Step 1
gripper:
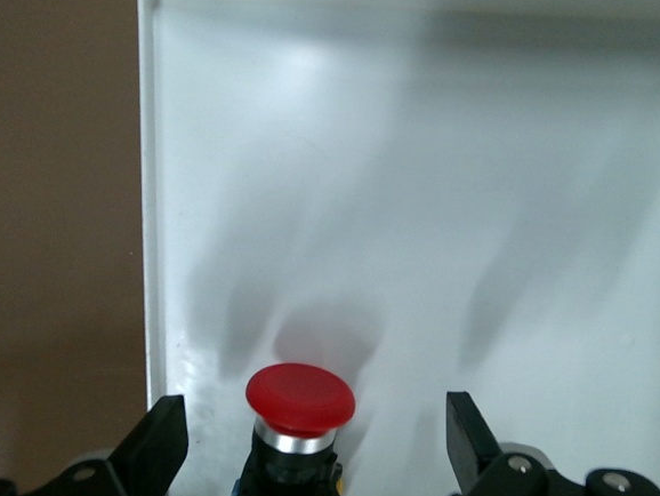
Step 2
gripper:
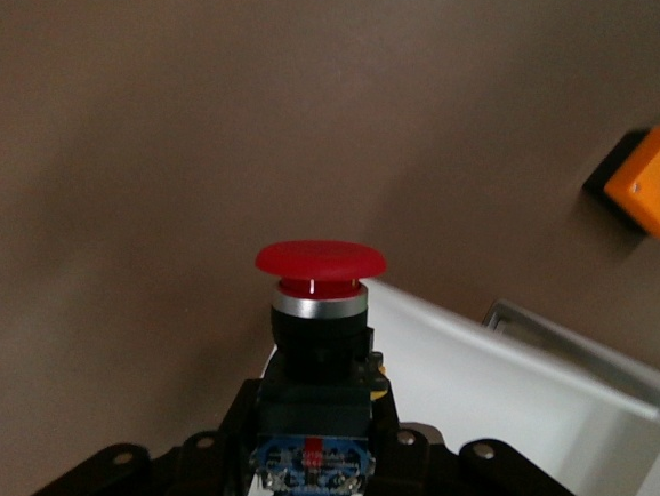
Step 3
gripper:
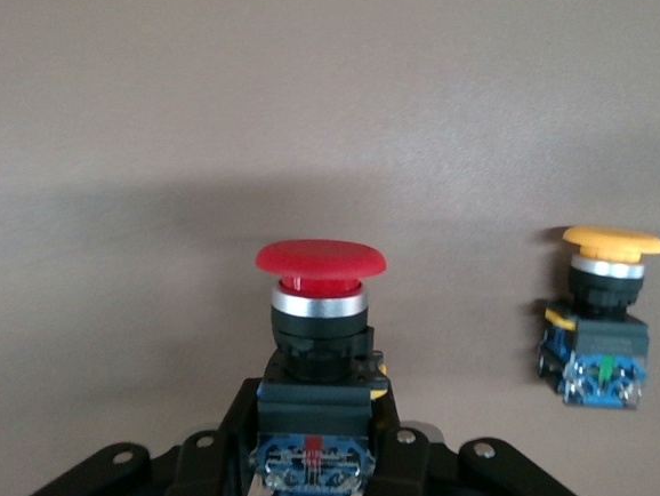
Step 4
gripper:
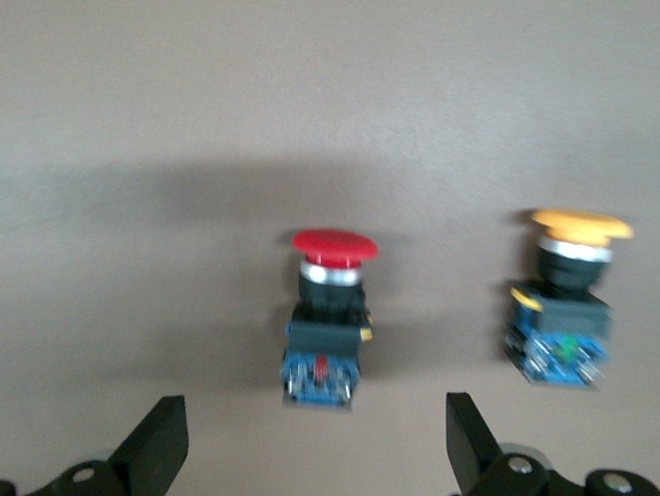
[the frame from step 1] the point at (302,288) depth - 23 cm.
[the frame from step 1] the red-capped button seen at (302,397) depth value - 20 cm.
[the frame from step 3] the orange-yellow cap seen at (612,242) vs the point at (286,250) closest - The point at (286,250).
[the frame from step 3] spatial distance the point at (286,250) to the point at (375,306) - 9 cm.
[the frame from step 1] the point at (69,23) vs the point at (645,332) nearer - The point at (645,332).
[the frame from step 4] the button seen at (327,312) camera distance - 20 cm.
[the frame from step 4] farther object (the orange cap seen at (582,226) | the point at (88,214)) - The point at (88,214).
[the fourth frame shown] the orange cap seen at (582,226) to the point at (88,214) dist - 23 cm.
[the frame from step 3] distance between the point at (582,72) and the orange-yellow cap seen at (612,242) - 8 cm.
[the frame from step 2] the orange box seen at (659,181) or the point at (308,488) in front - The point at (308,488).
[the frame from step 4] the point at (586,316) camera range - 19 cm.
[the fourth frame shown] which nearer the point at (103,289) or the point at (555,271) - The point at (555,271).
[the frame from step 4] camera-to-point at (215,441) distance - 24 cm.
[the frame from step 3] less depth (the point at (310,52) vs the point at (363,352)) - The point at (363,352).
